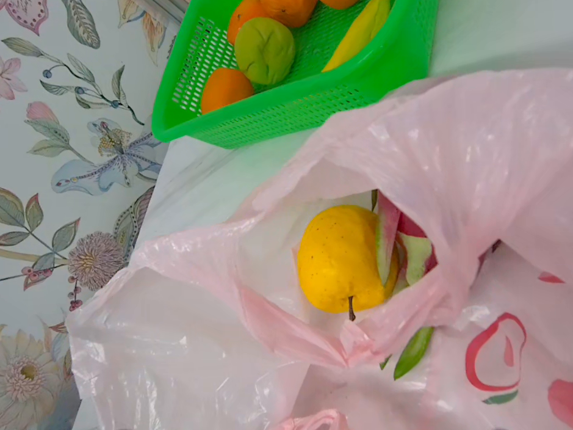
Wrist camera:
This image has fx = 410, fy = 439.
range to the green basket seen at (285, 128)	45.5 cm
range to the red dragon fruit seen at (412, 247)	26.9 cm
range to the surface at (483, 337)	25.7 cm
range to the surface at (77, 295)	68.3 cm
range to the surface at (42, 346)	64.7 cm
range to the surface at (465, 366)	25.7 cm
